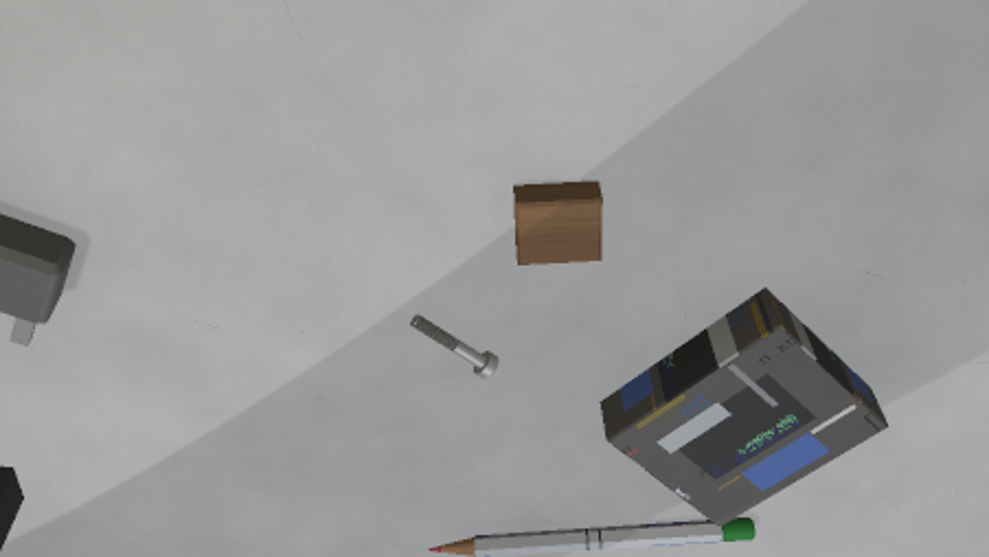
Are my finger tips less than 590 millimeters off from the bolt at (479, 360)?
Yes.
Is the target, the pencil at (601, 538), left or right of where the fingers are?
right
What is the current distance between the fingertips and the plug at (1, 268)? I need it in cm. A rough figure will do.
28
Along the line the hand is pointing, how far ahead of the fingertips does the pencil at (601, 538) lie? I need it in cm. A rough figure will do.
21
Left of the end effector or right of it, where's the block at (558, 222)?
right
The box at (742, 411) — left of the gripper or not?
No.
